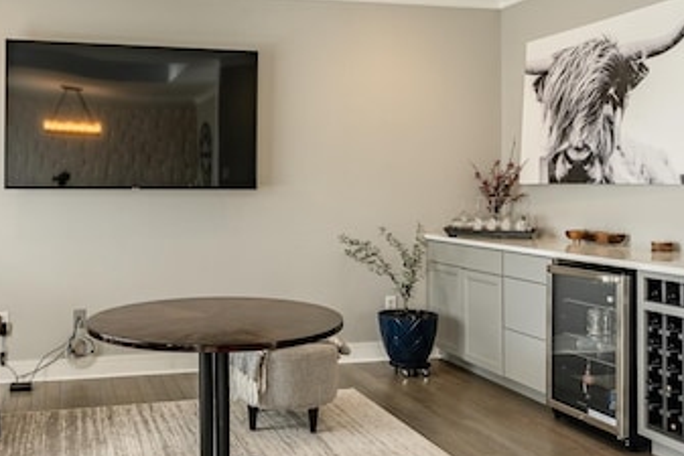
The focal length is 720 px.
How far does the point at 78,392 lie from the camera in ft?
14.1

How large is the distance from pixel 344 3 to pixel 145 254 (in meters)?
2.26

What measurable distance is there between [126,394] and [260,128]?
6.50 ft

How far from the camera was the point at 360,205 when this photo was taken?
525cm

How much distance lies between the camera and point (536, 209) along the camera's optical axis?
5315 millimetres

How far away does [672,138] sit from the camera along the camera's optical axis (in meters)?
4.17

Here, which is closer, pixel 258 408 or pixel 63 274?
pixel 258 408

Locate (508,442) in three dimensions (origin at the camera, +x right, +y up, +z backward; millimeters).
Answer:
(802, -1064, -3790)

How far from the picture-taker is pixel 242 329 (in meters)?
2.76

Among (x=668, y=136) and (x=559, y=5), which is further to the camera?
(x=559, y=5)

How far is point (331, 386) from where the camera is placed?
3.75 metres

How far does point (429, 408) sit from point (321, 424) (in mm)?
727

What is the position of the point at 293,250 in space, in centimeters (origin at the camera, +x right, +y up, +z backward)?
(-36, -15, -507)

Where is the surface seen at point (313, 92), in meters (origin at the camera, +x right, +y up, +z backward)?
(-0.21, 0.96, -5.08)

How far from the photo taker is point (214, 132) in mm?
4704

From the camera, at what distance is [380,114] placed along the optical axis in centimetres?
528

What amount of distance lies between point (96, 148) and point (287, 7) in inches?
65.9

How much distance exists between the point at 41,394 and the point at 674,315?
3445mm

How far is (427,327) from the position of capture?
489 centimetres

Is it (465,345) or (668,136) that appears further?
(465,345)

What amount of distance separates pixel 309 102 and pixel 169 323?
262cm
